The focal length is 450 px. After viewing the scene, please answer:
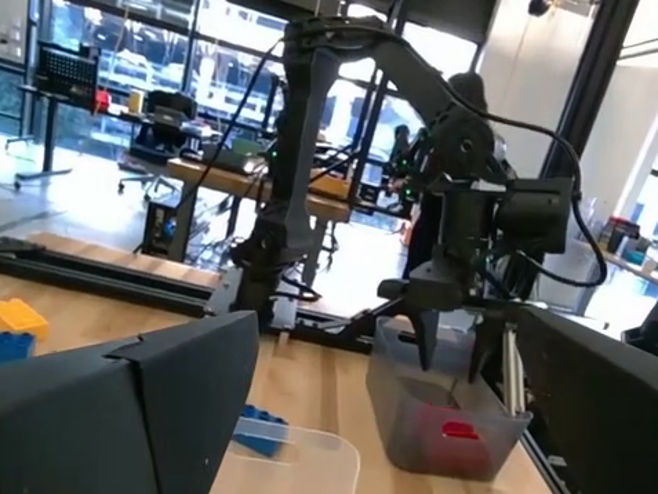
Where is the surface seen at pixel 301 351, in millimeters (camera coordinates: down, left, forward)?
(145, 38, 623)

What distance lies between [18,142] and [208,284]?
14.879 feet

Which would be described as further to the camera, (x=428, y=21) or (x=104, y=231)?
(x=428, y=21)

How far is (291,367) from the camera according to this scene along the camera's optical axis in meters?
0.58

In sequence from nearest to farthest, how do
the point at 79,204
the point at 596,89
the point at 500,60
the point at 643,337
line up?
the point at 596,89
the point at 643,337
the point at 79,204
the point at 500,60

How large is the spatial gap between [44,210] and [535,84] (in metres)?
4.46

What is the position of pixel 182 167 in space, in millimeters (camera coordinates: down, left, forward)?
(-324, 596, 1851)

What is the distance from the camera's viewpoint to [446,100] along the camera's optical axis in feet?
1.54

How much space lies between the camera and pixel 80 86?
359.6 cm

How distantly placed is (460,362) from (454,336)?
3.7cm

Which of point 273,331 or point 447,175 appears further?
point 273,331

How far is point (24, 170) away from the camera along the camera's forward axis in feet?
12.71

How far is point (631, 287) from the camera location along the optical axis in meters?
3.72

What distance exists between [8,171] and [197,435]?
4.57m

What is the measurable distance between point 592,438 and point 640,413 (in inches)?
0.58

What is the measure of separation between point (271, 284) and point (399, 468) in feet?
1.00

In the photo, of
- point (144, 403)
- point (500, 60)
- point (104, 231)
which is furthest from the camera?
point (500, 60)

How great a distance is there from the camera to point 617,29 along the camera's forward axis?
1.813 feet

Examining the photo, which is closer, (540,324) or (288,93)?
(540,324)

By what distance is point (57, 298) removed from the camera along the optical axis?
59.5 cm

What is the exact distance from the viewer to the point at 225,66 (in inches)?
162.37

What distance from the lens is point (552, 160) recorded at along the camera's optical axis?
60.1cm

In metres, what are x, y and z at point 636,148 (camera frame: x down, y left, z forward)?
(-0.885, -2.756, 3.861)
